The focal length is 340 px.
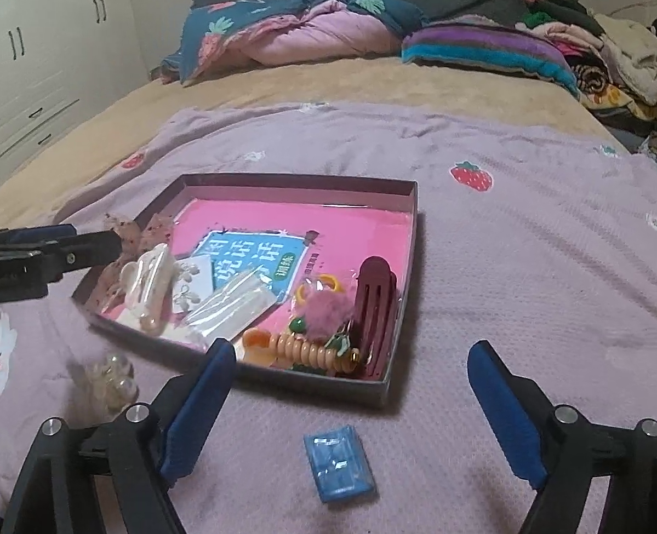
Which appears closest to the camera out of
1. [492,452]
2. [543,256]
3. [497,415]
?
[497,415]

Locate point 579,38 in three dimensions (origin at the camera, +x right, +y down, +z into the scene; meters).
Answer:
(1.084, -1.005, 0.901)

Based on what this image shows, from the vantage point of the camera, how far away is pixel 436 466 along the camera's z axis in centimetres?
17.2

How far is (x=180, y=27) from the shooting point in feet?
6.37

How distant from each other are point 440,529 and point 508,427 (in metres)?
0.12

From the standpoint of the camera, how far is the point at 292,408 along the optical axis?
0.700 ft

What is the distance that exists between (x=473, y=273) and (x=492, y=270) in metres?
0.02

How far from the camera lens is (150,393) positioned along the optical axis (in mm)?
227

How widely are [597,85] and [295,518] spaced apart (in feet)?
5.60

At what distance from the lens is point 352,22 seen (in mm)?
1009

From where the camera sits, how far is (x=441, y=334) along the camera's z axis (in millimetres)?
241

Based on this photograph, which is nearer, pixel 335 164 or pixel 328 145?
pixel 335 164

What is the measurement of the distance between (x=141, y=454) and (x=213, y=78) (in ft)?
4.69

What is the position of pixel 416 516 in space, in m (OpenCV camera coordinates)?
(0.048, 0.146, 0.151)

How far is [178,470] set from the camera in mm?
66

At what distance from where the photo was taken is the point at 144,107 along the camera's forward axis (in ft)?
3.32

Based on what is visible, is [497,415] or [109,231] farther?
[109,231]
